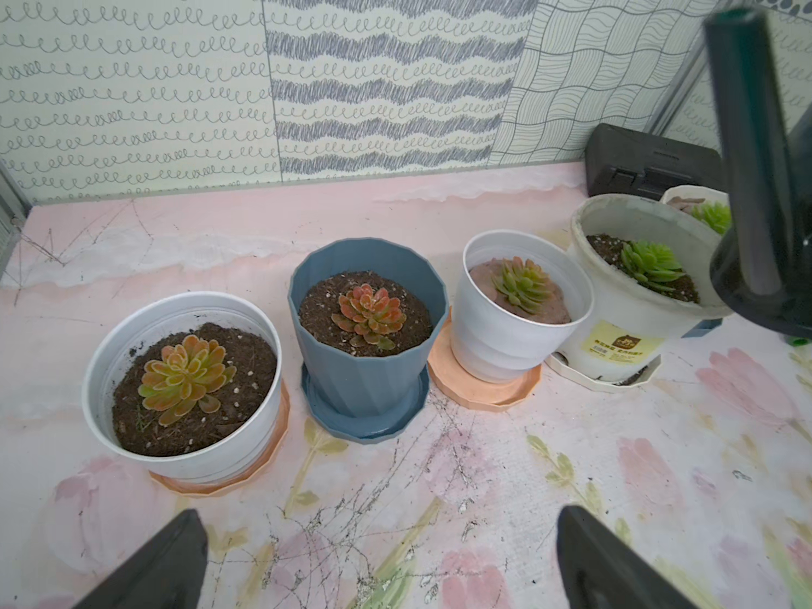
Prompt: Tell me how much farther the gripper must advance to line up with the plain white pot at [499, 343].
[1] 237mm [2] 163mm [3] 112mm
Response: 1

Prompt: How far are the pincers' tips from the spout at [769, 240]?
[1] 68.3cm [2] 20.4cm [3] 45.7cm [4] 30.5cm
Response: 2

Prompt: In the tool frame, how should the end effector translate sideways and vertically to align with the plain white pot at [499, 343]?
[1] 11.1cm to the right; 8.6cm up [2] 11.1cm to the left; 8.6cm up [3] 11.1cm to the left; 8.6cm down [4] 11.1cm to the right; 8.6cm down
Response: 4

